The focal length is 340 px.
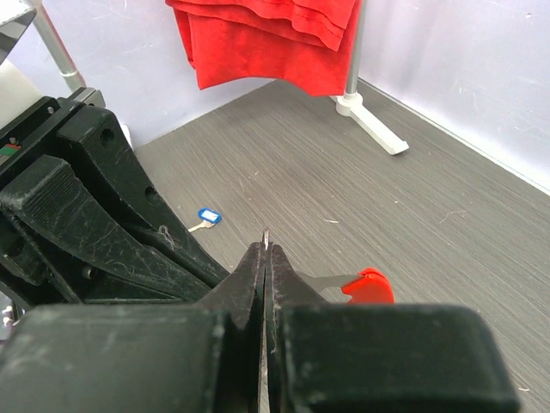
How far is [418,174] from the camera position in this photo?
635 mm

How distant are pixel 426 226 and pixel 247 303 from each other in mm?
555

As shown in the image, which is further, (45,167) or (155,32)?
(155,32)

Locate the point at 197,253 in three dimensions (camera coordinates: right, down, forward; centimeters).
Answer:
(-3.6, 2.1, 16.4)

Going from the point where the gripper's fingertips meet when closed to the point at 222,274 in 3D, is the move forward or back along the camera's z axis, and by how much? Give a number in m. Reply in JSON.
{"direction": "forward", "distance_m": 0.022}

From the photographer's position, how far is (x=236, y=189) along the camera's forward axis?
2.171ft

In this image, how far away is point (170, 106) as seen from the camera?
2.657 feet

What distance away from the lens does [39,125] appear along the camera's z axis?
0.127 meters

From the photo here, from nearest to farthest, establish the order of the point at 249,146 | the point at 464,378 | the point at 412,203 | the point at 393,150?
1. the point at 464,378
2. the point at 412,203
3. the point at 393,150
4. the point at 249,146

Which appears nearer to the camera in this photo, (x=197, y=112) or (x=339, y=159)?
(x=339, y=159)

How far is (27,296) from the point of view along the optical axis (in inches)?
5.69

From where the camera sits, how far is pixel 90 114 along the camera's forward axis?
0.426 feet

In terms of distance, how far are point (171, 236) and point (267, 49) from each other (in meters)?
0.516

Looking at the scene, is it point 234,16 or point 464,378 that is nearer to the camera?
point 464,378

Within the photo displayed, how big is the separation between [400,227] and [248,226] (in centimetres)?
26.2

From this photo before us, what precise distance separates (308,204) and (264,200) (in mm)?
84

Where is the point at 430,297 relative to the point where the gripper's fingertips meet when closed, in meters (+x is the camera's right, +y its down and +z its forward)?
(0.239, 0.111, 0.347)

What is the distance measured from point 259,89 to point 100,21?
372 mm

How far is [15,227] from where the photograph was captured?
112mm

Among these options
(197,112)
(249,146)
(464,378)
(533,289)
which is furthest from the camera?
(197,112)

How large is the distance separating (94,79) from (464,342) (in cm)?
80.4

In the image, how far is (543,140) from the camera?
0.565 metres

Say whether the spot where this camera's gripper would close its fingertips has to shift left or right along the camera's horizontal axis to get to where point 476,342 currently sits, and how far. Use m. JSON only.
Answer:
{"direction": "right", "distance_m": 0.022}

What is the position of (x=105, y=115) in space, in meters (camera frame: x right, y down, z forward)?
(-0.064, -0.037, 0.130)

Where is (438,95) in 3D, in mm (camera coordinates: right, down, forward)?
(348, -236, 691)

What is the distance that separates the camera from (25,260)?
0.123 metres

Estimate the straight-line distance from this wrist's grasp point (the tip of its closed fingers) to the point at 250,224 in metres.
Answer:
0.460
